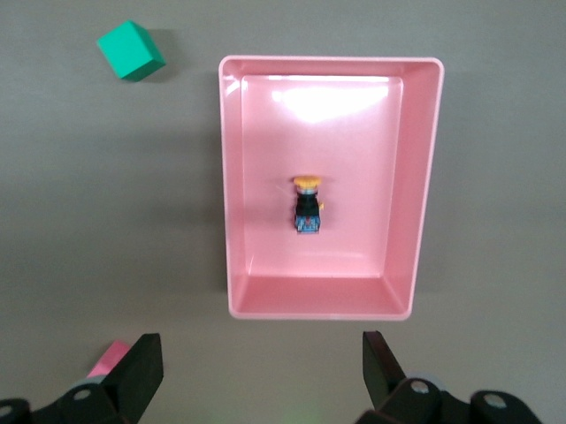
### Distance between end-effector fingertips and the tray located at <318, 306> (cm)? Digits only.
32.5

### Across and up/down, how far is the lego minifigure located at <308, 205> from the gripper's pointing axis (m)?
right by 0.046 / up by 0.034

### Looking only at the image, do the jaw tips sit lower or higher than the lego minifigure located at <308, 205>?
lower

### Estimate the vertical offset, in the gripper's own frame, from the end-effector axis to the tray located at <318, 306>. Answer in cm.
down by 10.6

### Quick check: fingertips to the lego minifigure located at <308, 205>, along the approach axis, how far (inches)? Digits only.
12.8

